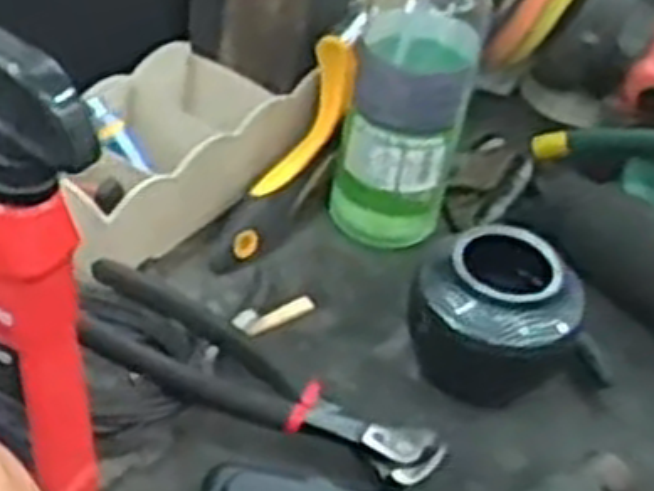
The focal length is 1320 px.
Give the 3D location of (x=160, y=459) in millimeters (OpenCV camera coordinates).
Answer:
(-82, 106, 647)

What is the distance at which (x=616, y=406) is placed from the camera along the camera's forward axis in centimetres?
72.5

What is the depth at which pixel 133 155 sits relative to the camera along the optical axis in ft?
2.483

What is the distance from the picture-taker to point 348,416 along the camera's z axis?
65.3 centimetres

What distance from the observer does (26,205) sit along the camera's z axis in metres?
0.509

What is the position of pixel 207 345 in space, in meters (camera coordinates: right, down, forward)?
(-0.062, 0.052, 0.680)

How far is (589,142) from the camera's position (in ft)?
2.825

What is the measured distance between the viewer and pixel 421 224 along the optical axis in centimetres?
79.3

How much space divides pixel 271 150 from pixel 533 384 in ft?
0.666

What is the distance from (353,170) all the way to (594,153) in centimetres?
19.0

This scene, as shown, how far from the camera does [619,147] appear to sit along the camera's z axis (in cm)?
85.3

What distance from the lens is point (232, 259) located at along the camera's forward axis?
0.756 metres

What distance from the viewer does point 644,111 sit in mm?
886

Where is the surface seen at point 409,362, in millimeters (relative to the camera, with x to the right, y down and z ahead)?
(43, 63, 720)
